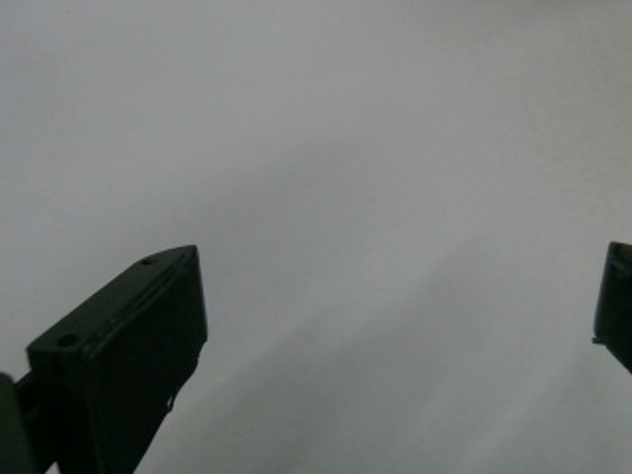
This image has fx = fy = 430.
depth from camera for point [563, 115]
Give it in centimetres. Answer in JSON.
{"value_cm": 19.0}
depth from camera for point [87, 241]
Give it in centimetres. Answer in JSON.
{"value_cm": 16.1}
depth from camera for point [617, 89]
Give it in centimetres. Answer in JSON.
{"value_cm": 19.9}
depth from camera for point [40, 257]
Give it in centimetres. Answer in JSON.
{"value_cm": 15.9}
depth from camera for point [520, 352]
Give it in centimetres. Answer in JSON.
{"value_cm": 13.0}
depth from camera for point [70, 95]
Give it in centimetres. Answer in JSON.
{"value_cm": 20.7}
